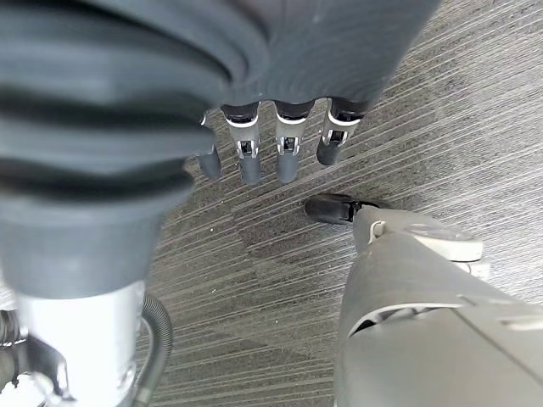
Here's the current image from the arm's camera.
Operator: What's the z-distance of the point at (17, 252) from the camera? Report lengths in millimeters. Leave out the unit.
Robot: 48
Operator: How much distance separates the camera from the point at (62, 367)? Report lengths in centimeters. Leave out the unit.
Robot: 6.5
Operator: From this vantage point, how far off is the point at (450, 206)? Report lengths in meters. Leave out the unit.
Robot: 0.546
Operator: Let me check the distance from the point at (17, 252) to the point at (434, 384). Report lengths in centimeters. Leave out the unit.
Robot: 12.9
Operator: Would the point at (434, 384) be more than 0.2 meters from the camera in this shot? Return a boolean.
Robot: false
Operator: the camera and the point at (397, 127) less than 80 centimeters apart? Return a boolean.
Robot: true
